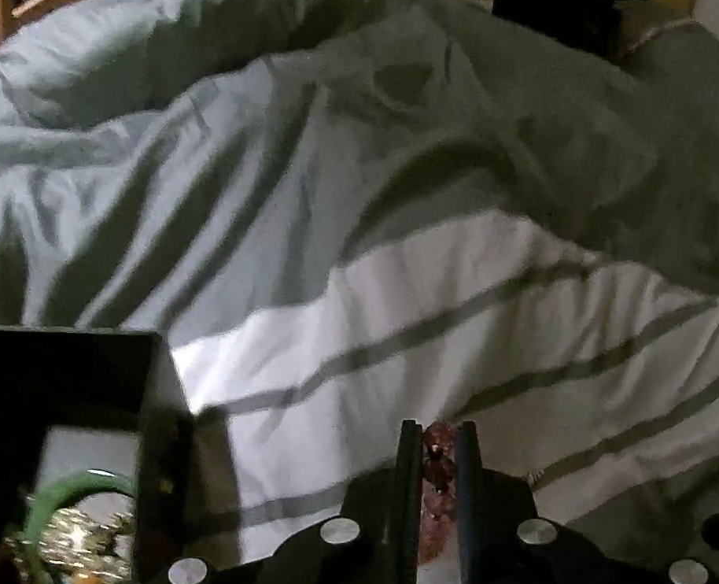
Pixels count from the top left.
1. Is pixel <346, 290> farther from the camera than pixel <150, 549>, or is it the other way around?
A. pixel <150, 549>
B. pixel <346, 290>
B
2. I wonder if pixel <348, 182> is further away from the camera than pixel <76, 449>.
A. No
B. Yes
B
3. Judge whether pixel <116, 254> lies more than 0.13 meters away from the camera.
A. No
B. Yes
B
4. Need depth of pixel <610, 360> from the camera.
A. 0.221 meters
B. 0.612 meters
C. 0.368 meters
A
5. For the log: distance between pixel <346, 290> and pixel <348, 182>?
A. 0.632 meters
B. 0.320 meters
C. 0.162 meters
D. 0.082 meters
D
